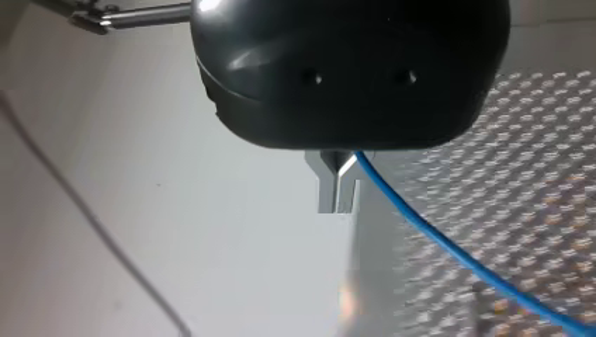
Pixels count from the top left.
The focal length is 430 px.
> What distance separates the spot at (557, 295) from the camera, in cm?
Estimated at 34.5 cm.
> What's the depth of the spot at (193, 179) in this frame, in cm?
About 52.7 cm.
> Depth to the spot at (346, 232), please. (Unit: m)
0.426 m, roughly.
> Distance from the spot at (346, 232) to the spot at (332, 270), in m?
The distance is about 0.040 m.
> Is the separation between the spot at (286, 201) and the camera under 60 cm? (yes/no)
Yes.
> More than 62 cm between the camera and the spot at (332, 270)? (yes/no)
No.
